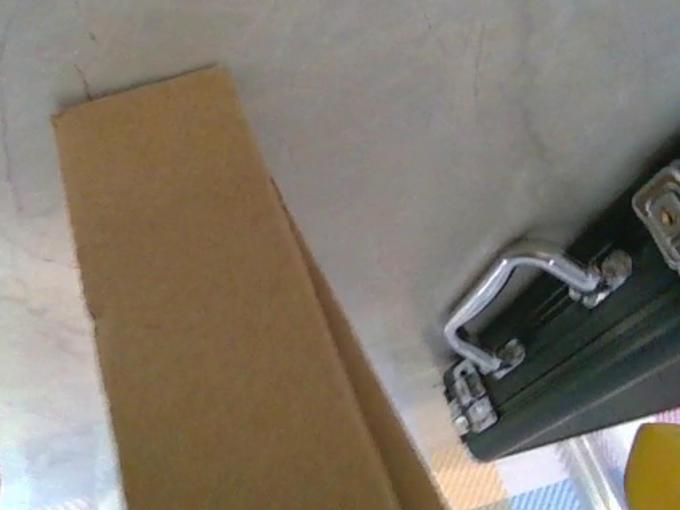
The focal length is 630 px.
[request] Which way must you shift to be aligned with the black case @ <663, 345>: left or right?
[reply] right
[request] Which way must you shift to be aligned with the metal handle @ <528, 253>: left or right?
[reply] right
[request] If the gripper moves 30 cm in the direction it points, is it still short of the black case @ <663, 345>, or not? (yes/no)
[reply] no
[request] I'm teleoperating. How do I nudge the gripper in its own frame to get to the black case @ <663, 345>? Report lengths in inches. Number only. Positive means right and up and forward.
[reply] [5.7, -3.3, 5.4]
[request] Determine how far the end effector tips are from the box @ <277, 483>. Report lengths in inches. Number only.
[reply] 0.3
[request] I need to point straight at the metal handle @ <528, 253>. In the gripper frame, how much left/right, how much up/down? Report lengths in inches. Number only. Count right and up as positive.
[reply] [3.7, -2.4]
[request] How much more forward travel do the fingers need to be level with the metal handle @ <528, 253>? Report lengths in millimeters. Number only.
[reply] 169
